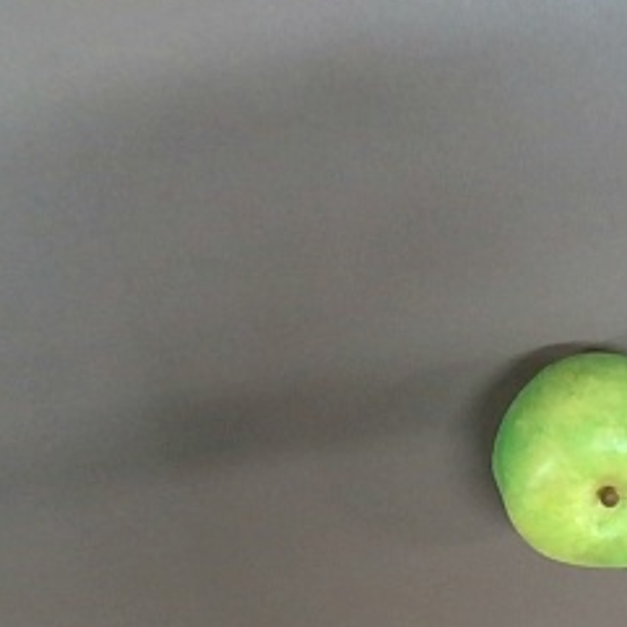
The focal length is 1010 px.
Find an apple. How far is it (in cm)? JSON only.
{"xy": [602, 466], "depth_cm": 36.1}
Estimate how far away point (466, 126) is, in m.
0.379
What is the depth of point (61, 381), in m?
0.430
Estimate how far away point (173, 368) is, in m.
0.425
